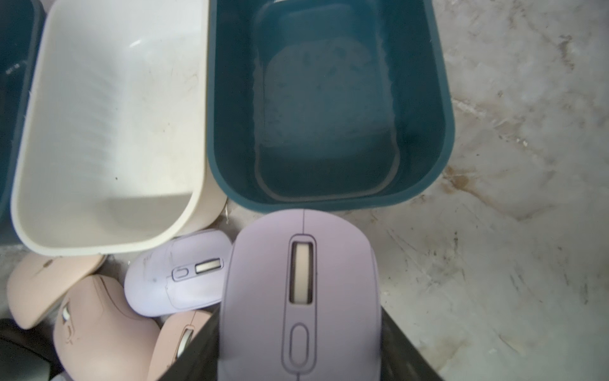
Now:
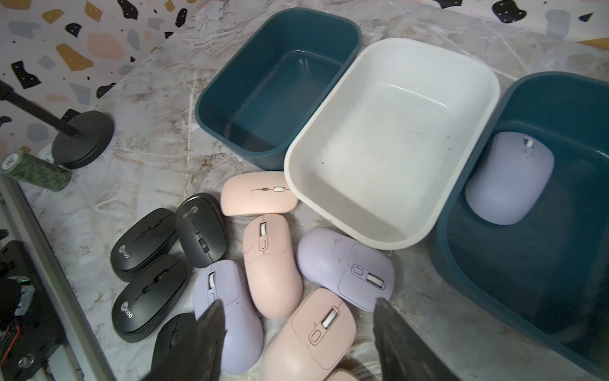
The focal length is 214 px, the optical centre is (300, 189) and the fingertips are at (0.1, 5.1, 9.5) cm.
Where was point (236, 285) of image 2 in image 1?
out of view
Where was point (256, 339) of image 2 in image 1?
out of view
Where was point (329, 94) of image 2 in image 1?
[30, 102]
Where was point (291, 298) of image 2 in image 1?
[142, 356]
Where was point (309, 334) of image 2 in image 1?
out of view
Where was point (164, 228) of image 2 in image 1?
out of view
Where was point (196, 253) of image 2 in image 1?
out of view
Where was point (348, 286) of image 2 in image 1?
[187, 294]
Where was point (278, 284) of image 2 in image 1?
[111, 360]
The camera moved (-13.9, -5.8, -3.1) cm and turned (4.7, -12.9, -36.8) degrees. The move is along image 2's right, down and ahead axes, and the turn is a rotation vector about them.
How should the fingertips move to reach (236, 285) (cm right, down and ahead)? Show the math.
Match in image 1: out of view, so can't triangulate
Depth ≈ 24.0 cm
Right of the camera ≈ -7.2 cm
Down from the camera ≈ 10.0 cm
From the fingertips = (right, down, depth) - fingertips = (-7.2, 10.0, 24.0) - (0.1, 5.1, 9.5) = (-7.3, 4.9, 14.5) cm
Between the fingers? no
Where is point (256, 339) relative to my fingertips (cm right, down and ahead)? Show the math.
Match in image 1: out of view, so can't triangulate
Depth ≈ 22.9 cm
Right of the camera ≈ -4.6 cm
Down from the camera ≈ 15.0 cm
From the fingertips = (right, down, depth) - fingertips = (-4.6, 15.0, 22.9) - (0.1, 5.1, 9.5) = (-4.7, 9.9, 13.4) cm
Between the fingers? no
